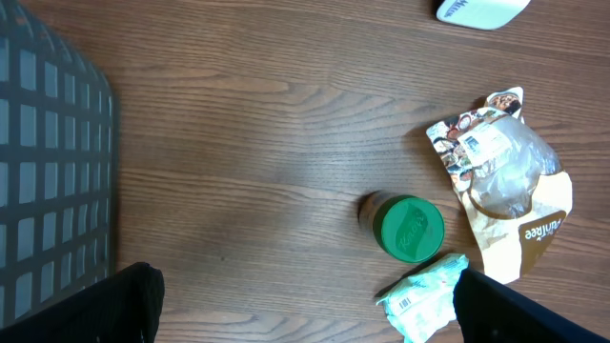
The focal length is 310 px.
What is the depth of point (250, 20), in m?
0.366
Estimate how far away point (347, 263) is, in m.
0.383
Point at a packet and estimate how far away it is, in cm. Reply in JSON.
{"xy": [511, 182], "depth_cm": 35.9}
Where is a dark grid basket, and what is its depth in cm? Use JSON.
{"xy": [58, 100], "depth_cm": 22.0}
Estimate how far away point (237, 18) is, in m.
0.365
